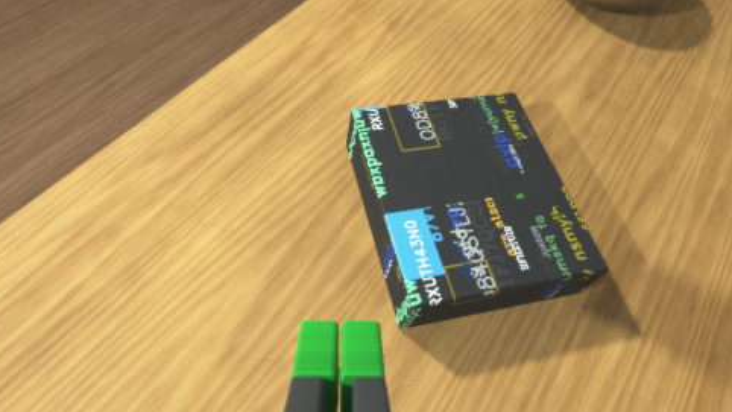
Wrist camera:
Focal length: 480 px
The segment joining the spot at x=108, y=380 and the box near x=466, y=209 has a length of 154 millimeters.
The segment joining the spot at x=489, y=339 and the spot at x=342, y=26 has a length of 199 millimeters.
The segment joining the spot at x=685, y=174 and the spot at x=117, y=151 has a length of 292 millimeters.
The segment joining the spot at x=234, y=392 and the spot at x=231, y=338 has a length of 21 millimeters.
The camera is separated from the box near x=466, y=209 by 202 millimeters.
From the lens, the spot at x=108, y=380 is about 172 millimeters away.
